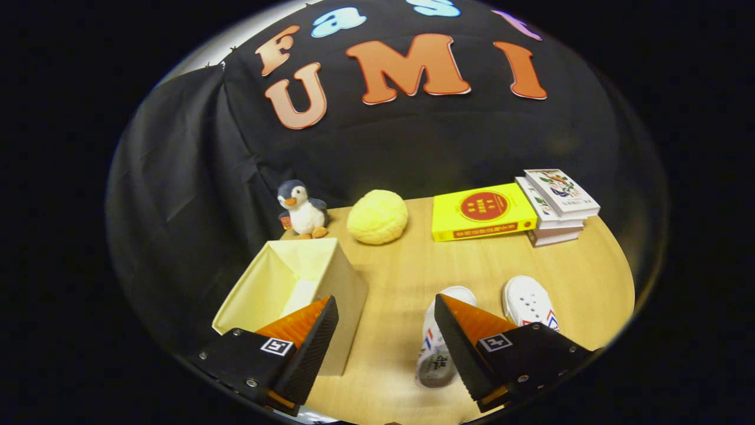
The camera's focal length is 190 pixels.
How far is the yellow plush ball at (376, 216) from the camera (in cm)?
51.1
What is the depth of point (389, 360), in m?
0.254
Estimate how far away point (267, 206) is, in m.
0.950
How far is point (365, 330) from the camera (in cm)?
32.0
